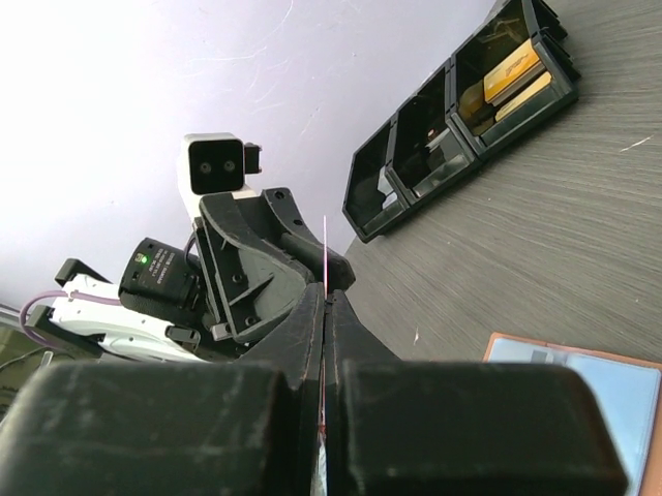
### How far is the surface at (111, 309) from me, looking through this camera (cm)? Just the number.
43.9

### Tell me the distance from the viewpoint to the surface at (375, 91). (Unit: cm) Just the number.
74.6

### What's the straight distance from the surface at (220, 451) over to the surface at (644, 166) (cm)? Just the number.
40.9

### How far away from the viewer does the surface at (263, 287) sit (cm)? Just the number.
24.0

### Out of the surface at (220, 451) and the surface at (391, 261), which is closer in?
surface at (220, 451)

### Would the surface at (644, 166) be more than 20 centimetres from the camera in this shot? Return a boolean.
True

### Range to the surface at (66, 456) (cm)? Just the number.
3.0

